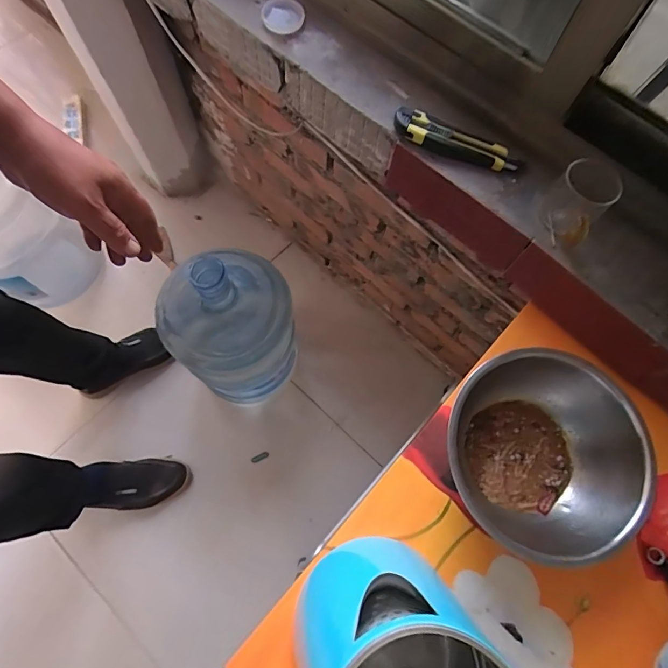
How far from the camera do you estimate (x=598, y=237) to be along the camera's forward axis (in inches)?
18.55

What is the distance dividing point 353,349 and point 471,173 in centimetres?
64.7

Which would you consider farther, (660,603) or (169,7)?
(169,7)

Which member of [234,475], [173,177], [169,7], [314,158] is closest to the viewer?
[169,7]

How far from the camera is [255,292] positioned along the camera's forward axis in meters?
0.745

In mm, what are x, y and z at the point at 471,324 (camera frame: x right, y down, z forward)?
(276, -18, 837)

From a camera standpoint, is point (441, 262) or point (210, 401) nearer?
point (441, 262)

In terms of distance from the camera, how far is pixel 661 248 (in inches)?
17.85

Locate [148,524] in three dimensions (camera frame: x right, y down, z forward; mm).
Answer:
(-414, 425, 933)

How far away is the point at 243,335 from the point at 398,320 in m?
0.469

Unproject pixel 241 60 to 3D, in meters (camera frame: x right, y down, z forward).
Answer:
(-0.140, -0.413, 0.631)

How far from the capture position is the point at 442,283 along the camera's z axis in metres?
0.808

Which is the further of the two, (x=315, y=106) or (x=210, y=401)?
(x=210, y=401)

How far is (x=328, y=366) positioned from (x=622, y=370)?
2.250ft

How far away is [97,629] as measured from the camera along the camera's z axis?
2.855 feet

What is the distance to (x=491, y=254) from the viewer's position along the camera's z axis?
1.749ft

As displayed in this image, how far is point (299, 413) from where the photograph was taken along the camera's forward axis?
1.029m

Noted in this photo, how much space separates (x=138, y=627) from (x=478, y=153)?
3.564 ft

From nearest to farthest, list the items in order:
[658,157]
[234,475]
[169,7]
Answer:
1. [658,157]
2. [169,7]
3. [234,475]

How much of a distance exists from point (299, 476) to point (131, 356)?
49.2 centimetres

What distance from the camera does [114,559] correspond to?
90.6 cm

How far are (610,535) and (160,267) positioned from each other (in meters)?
1.122

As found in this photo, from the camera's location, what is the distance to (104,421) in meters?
0.957
